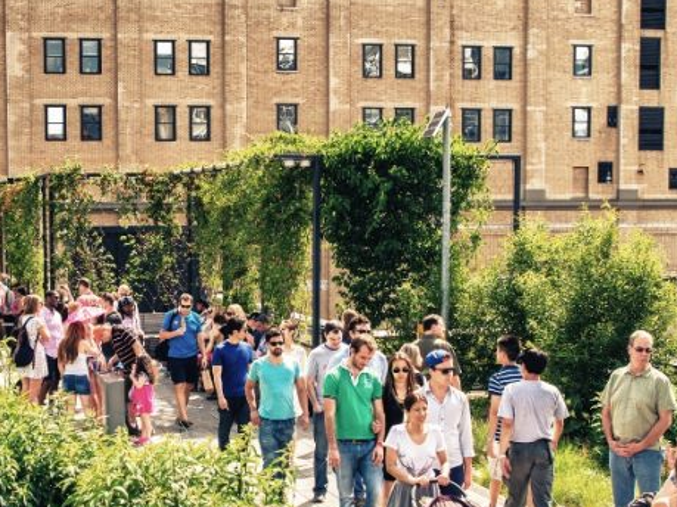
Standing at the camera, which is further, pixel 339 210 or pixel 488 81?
pixel 488 81

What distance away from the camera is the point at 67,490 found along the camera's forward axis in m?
10.4

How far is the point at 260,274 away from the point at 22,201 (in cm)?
1340

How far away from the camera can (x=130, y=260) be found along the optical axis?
2770 centimetres

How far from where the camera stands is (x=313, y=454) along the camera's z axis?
624 inches

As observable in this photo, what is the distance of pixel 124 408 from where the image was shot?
16.0 metres

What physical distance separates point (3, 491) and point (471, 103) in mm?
46992

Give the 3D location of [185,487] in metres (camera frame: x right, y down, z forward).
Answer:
(-1.11, 1.70, 9.60)

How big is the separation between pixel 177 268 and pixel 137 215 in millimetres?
1786

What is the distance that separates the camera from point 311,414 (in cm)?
1397

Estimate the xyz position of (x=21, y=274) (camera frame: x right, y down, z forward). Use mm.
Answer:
(-8315, 541, 34538)

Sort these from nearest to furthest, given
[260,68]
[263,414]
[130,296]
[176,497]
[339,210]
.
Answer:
1. [176,497]
2. [263,414]
3. [130,296]
4. [339,210]
5. [260,68]

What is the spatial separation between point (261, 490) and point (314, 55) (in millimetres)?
44865

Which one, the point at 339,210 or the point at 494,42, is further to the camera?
the point at 494,42

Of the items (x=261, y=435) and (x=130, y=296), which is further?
(x=130, y=296)

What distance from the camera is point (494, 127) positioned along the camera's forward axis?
56356mm

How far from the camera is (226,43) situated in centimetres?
5256

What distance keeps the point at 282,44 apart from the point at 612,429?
43.1 m

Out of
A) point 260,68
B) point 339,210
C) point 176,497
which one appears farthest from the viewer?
point 260,68

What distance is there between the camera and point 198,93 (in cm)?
5256

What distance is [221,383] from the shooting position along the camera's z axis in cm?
1490

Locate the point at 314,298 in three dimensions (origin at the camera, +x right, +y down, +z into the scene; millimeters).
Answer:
(-371, 697, 20713)

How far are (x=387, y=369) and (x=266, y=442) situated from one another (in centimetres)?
215
